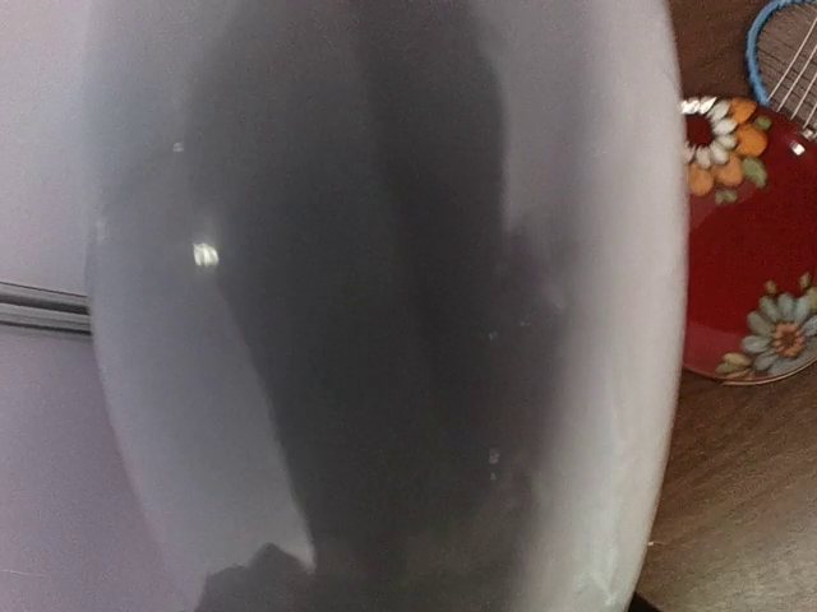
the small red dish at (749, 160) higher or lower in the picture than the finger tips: Higher
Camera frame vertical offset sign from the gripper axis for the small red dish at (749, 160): Up
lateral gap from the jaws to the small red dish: 7 inches to the right
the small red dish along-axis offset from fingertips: 5 inches
